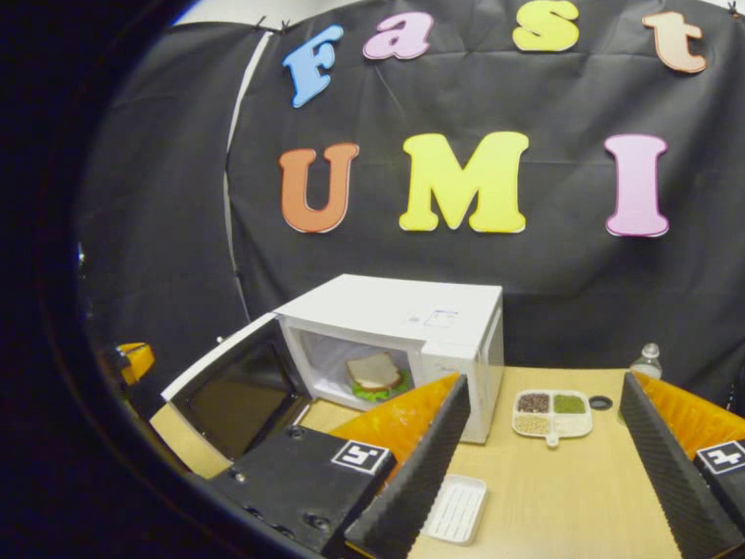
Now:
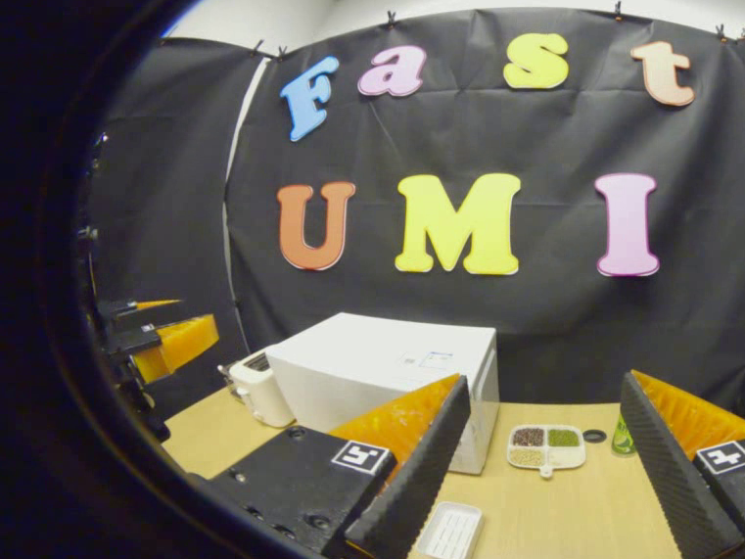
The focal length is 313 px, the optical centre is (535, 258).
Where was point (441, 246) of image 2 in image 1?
[446, 204]
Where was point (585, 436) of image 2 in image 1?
[591, 402]
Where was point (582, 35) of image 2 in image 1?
[592, 3]
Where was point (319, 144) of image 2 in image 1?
[322, 108]
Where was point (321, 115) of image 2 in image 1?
[324, 80]
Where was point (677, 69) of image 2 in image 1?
[689, 39]
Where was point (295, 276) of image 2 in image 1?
[296, 240]
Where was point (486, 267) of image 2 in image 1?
[492, 225]
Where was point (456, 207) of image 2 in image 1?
[463, 164]
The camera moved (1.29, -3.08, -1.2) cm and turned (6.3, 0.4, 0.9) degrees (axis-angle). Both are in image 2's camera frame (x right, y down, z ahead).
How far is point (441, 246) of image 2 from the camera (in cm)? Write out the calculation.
Match in image 1: (446, 204)
Lens distortion: too large to triangulate
Estimated depth: about 83.7 cm
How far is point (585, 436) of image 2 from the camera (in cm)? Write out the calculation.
Match in image 1: (591, 402)
Lens distortion: too large to triangulate
Estimated depth: about 58.1 cm
